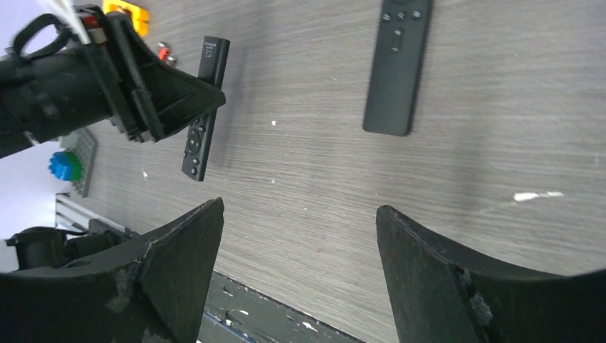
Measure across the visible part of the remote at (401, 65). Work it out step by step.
Real span ≈ 3.8 cm
Opposite edges: (373, 61), (420, 69)
Span in the image = √((420 − 373)² + (69 − 61)²) = 48 px
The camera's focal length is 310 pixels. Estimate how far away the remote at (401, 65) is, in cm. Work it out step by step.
Distance = focal length × real span ÷ span in the image = 310 × 3.8 ÷ 48 = 24.5 cm
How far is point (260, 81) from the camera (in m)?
0.339
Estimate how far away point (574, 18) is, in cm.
18.8
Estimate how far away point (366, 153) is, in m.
0.270
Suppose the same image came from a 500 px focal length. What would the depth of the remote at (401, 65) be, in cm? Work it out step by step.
Distance = focal length × real span ÷ span in the image = 500 × 3.8 ÷ 48 = 39.6 cm
